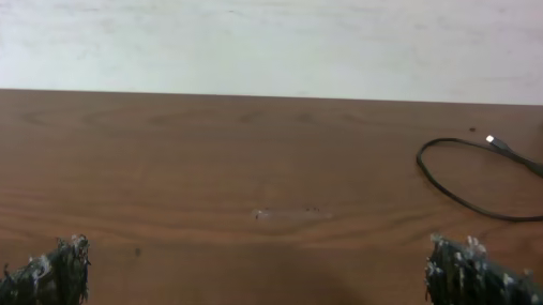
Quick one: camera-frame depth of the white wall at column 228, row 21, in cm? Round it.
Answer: 55
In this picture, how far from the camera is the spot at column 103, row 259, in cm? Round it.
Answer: 29
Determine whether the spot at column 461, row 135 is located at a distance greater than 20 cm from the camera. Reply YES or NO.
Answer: YES.
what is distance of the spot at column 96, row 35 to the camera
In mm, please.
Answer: 543
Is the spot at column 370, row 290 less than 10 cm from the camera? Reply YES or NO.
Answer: NO.
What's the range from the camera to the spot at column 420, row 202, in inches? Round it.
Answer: 15
